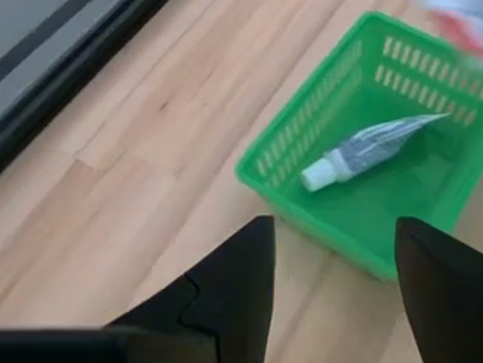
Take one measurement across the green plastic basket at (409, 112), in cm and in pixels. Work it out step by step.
Physical span ≈ 11.4 cm
Opposite edges: (301, 86), (471, 191)
Span in pixels = √((471 − 301)² + (191 − 86)²) = 200 px
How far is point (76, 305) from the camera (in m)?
0.273
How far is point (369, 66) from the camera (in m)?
0.329
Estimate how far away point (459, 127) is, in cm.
32.2
